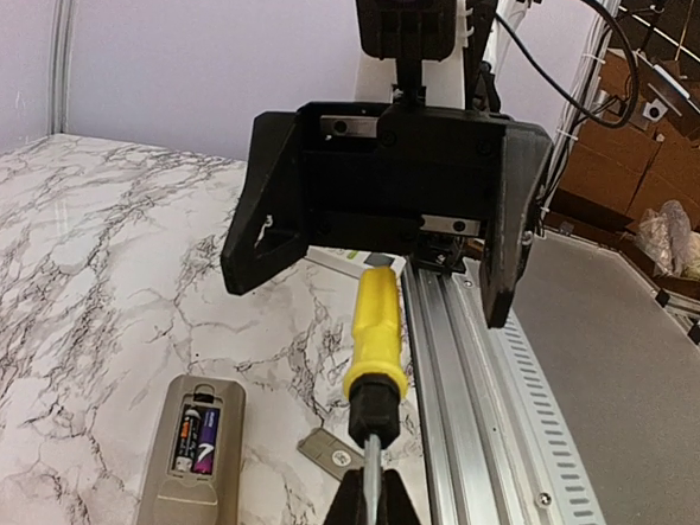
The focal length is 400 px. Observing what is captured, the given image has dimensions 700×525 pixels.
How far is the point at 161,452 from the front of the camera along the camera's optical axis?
17.8 cm

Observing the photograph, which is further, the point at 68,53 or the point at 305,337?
the point at 68,53

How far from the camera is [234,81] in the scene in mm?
660

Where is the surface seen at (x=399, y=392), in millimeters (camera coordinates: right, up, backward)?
(13, -36, -105)

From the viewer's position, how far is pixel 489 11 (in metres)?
0.197

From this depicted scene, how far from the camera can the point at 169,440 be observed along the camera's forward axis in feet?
0.608

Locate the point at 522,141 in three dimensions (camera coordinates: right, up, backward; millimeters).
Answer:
(64, 46, -136)

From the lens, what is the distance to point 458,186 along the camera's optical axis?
168mm

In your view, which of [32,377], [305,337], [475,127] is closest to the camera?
[475,127]

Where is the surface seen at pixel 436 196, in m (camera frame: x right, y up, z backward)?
(0.038, 0.030, -0.173)

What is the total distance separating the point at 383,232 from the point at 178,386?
0.503ft

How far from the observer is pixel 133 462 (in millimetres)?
183

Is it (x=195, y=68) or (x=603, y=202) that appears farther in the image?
(x=603, y=202)

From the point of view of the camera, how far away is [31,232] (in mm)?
344

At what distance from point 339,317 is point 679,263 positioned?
195.6 centimetres

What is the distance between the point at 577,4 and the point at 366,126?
2.271ft

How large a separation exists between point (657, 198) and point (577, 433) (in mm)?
2353

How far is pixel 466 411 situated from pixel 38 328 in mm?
334

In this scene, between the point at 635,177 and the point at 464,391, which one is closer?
the point at 464,391

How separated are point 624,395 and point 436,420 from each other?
22.8 cm

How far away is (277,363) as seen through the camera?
0.930 ft

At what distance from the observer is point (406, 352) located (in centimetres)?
32.6

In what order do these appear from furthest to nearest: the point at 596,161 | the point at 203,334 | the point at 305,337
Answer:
the point at 596,161
the point at 305,337
the point at 203,334
